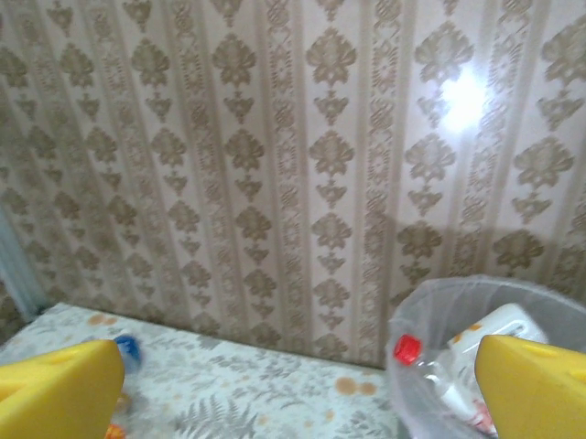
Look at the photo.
[request] Imagine arms parked at each side of the frame. Which arm, left or right, would need to stretch less to reach the translucent liner at pixel column 430, row 315?
[reply] right
[request] The red-capped bottle at pixel column 405, row 347 would end up on which side, left or right, if the picture were turned through 180°?
[reply] left
[request] A puck slides from the white bottle at pixel column 499, row 327 horizontally toward the left border of the image. Will it go over the image's central vertical line?
[reply] yes
[request] Coming at the white bottle at pixel column 499, row 327 from the side opposite the red-capped bottle at pixel column 405, row 347: is that the left or right in the camera image?
[reply] right
